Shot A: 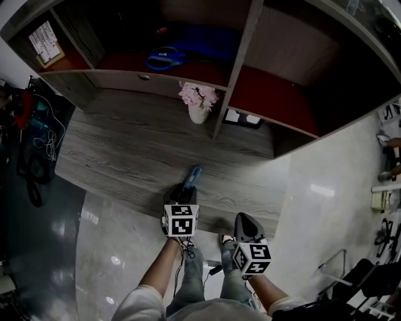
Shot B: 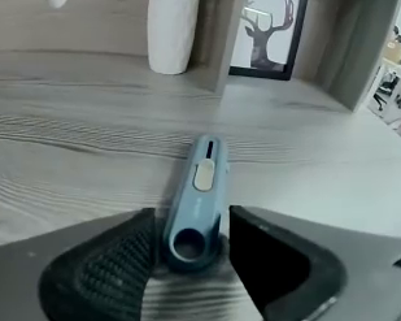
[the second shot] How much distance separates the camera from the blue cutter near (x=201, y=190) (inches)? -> 4.8 in
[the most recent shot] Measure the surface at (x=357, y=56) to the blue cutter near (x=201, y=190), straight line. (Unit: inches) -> 14.3 in
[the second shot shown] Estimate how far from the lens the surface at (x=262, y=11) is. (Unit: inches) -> 10.0 in
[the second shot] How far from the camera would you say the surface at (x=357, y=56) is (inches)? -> 10.3 in
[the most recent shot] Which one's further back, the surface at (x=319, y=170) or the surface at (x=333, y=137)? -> the surface at (x=333, y=137)
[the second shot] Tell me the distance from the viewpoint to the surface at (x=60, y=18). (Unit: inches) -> 9.7 in
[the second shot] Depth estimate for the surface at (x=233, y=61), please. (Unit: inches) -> 11.8 in
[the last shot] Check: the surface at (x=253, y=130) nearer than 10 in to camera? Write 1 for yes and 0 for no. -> 1
